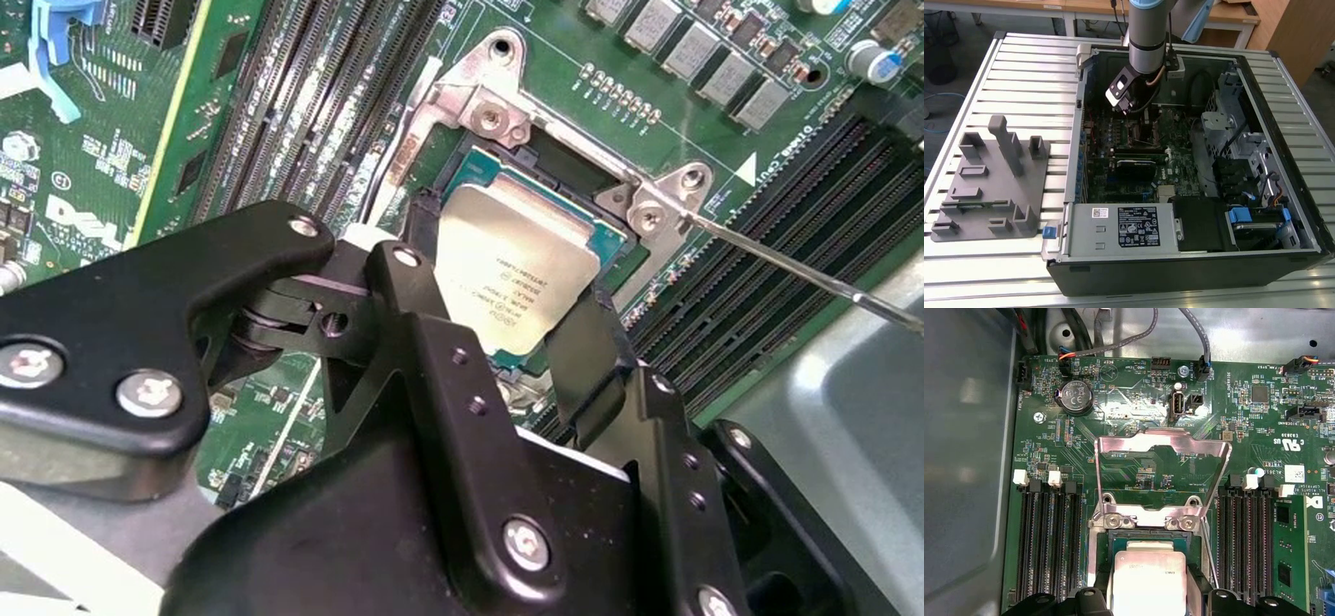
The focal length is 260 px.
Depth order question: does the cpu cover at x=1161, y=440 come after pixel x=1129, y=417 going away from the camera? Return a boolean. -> False
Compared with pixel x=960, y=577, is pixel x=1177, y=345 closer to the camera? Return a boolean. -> False
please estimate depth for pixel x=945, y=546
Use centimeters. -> 11.0
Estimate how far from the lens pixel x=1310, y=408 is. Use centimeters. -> 16.0
